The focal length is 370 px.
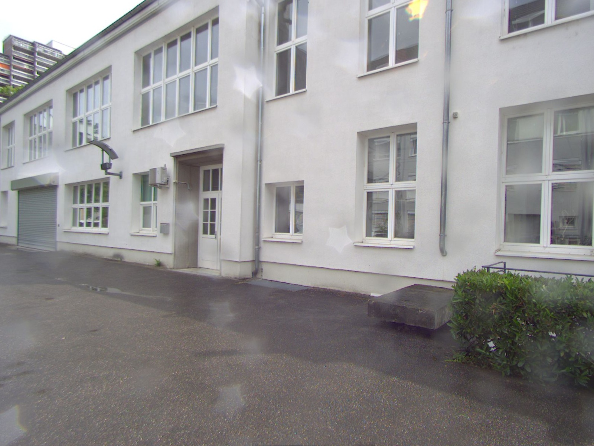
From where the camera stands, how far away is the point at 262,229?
32.5ft

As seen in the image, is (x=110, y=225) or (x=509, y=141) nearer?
(x=509, y=141)

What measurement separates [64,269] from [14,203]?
16.1 m

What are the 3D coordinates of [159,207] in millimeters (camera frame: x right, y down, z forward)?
(-4548, -472, 12035)

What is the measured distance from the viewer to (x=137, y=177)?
13.5 metres

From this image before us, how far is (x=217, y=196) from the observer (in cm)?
1147

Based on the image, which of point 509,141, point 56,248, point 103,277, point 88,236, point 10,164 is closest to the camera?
point 509,141

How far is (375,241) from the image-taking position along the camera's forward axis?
813 cm

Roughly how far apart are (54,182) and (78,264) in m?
8.49

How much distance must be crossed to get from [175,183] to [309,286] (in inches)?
224

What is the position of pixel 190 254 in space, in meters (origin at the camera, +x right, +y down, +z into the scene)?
(-3.49, 0.98, 11.98)

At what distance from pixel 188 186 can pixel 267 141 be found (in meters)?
3.49

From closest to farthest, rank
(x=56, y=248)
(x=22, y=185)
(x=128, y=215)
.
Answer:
(x=128, y=215) → (x=56, y=248) → (x=22, y=185)

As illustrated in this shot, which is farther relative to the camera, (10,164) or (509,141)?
(10,164)

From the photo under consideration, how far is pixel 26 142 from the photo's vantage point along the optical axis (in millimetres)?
21624

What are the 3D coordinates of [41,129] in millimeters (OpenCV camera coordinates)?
(-14046, -4942, 20051)

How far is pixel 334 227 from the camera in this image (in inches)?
331

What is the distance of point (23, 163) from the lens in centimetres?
2125

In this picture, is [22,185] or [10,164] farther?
[10,164]

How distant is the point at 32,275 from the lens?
9.39 metres

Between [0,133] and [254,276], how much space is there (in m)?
24.8

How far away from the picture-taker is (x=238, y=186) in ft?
31.7

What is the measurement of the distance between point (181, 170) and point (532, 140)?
30.9ft
